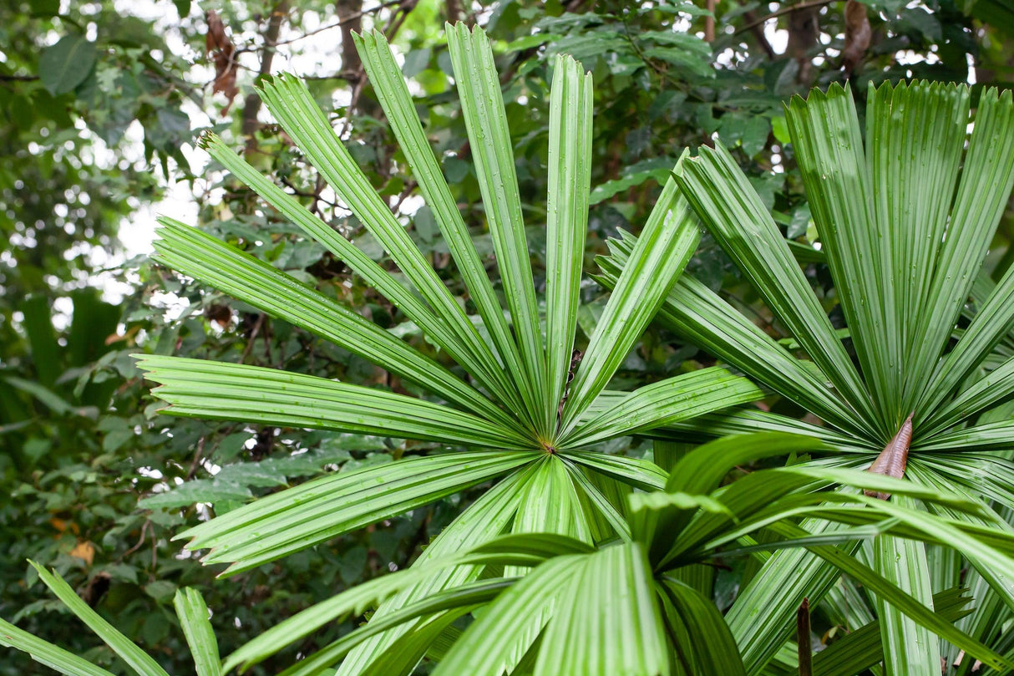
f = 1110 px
- Judging from the image, how far is the broad green leaf located at <501, 203> from the dry brown leaf located at <222, 59> (m)?
- About 1.26 meters, straight-line.
- Judging from the image, how far is the spot at pixel <975, 210> from the spot at pixel <332, 273> (m)?
- About 1.12 meters, straight-line.
- Judging from the image, how far is the spot at pixel <790, 384> from the spot at pixel <993, 2> (m)?
- About 1.13 meters, straight-line.
